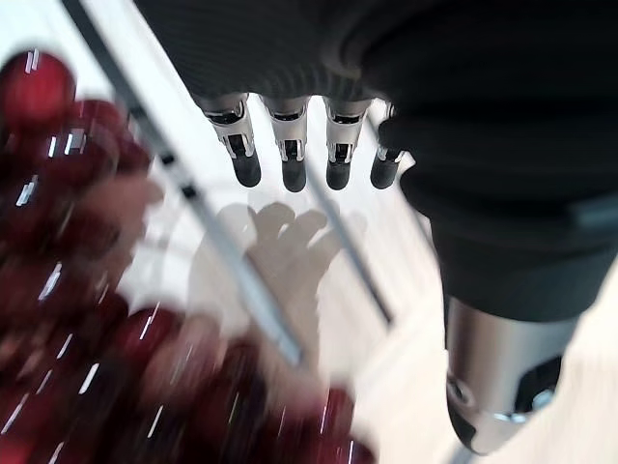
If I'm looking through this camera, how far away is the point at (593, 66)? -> Depth: 3.4 cm.
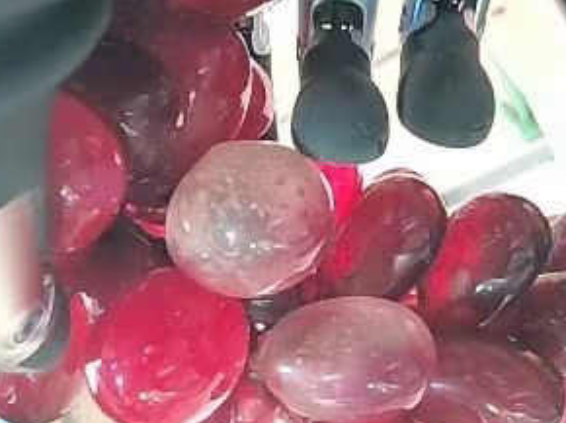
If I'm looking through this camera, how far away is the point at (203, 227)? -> Depth: 8.1 cm.
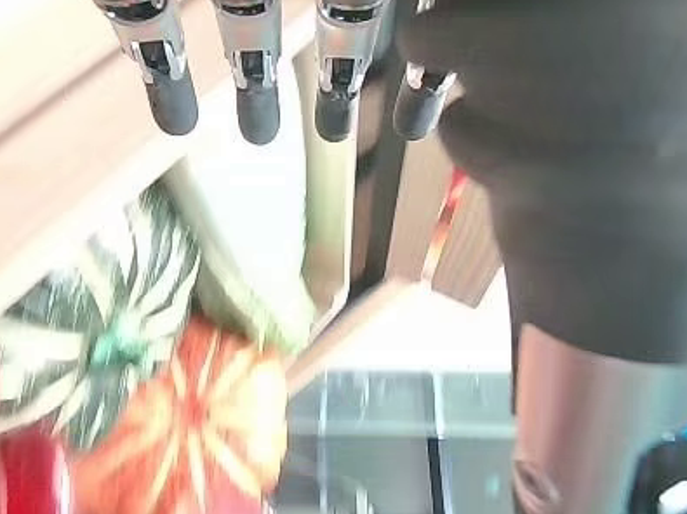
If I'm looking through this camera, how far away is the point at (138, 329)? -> Depth: 33.9 cm.
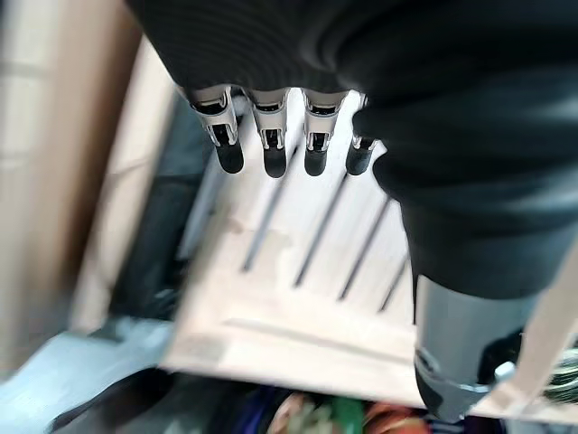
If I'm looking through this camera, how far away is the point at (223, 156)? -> Depth: 15.5 cm.
